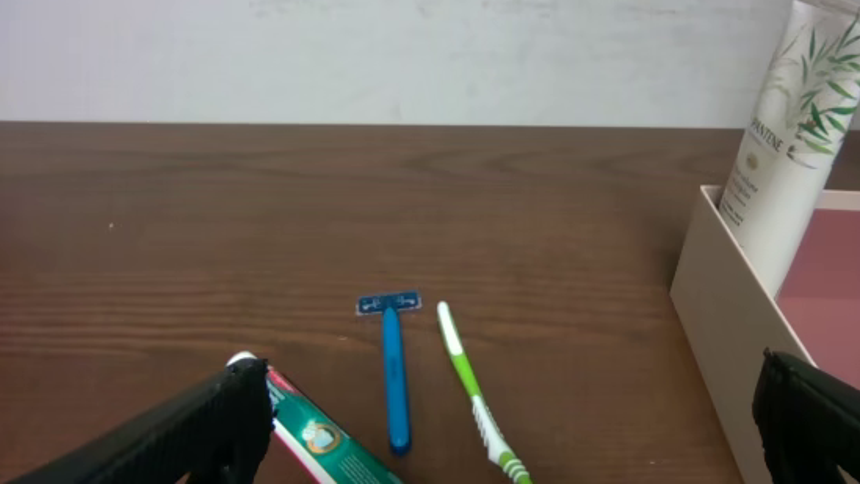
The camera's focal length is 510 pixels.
> Measure how far the toothbrush at (497, 450) is from the gripper's fingertips. Measure in inches.
7.1in
> Looking down the gripper's axis, how far ahead of the tips is the tube at (835, 36), in inches?
6.6in
> Give the vertical distance between the gripper's pointing direction and the tube at (835, 36) in the hand-mounted camera view. Measure in inches.
up 1.6in
> I need to line up with the tube at (835, 36). How far sideways, in inches?
right 5.9in
